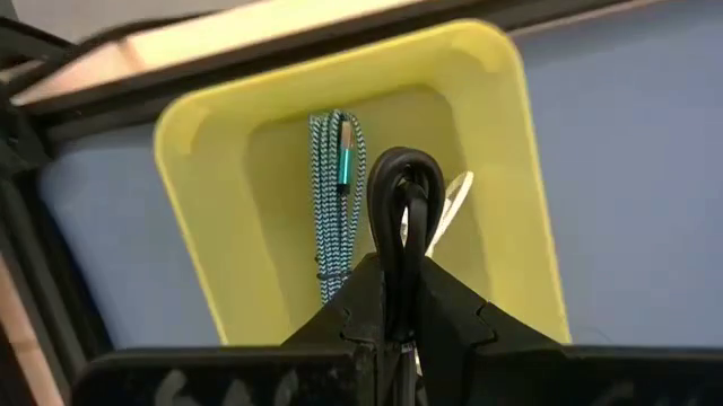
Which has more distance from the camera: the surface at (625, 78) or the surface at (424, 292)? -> The surface at (625, 78)
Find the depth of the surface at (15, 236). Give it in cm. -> 18.2 cm
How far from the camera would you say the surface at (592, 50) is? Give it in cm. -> 19.6 cm
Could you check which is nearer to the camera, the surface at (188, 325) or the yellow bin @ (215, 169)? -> The yellow bin @ (215, 169)
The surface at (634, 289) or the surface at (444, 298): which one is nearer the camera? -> The surface at (444, 298)
